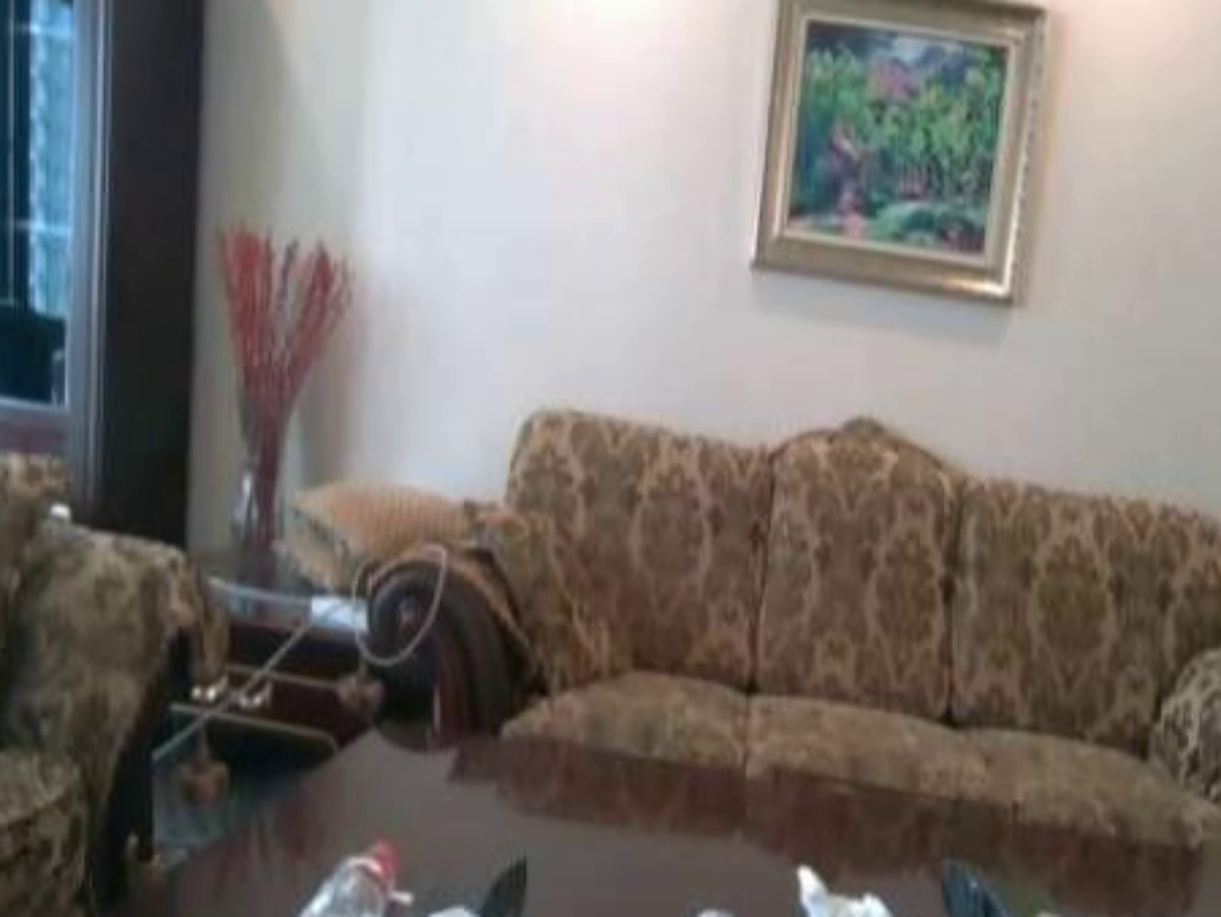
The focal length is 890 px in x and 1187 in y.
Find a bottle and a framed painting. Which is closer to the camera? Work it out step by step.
Bottle: pixel (359, 888), depth ~ 80.3 cm
Framed painting: pixel (907, 88), depth ~ 266.4 cm
Compare the depths: 80.3 < 266.4
Answer: bottle
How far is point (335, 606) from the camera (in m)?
2.128
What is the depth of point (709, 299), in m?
2.767
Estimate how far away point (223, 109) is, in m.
2.841
